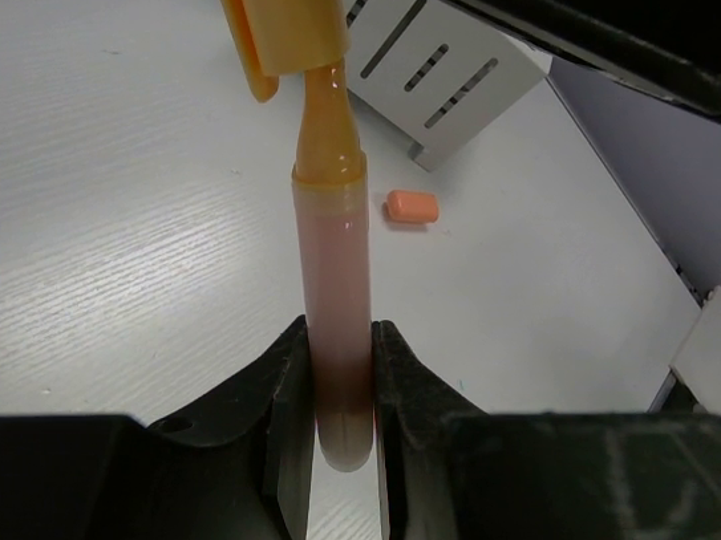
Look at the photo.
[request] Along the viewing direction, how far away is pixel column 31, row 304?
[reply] Roughly 25.3 centimetres
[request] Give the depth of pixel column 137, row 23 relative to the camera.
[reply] Roughly 34.5 centimetres
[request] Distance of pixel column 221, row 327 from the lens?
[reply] Roughly 29.8 centimetres
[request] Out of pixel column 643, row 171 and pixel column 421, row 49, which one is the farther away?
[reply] Pixel column 643, row 171
